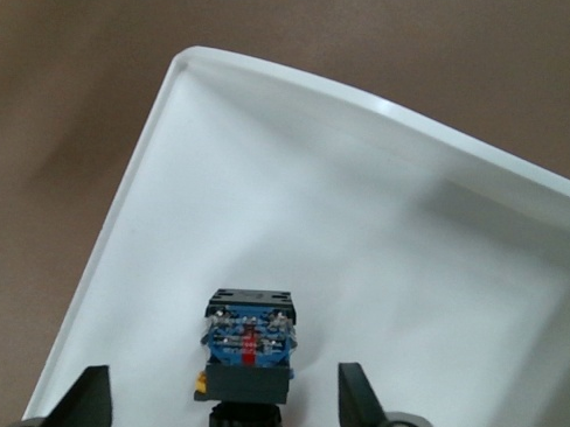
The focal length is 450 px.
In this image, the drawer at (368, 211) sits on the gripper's right.
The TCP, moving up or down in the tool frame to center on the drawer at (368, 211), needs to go 5.5 cm up.
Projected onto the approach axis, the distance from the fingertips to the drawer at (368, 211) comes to 4.6 cm.
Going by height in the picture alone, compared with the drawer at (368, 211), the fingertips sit lower.
